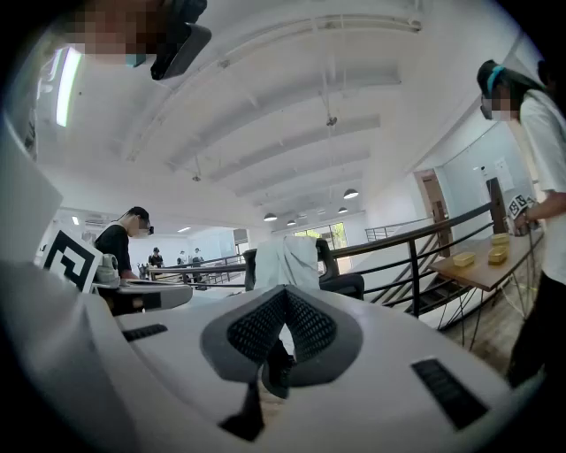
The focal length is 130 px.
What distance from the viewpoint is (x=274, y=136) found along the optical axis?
10.307ft

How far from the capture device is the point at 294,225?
282.79 inches

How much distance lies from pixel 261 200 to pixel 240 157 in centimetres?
278.0

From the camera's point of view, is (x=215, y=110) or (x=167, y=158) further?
(x=167, y=158)

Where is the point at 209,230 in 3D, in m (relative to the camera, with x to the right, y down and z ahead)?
(-3.621, 0.453, 5.845)

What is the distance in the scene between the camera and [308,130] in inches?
121.25

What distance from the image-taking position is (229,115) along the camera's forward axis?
2233 mm

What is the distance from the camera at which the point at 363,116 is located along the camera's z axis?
259.5 centimetres

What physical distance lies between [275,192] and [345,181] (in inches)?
121.49

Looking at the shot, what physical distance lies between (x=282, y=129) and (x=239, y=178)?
238.0 cm

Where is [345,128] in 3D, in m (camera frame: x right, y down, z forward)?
(1.629, -2.506, 3.029)

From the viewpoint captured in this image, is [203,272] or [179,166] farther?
[179,166]

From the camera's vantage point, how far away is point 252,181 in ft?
16.283

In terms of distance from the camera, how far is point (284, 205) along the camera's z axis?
6.893 m

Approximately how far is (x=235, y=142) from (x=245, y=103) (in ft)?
3.728

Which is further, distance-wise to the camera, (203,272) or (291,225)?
(291,225)

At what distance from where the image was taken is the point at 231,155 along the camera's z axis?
11.238 ft
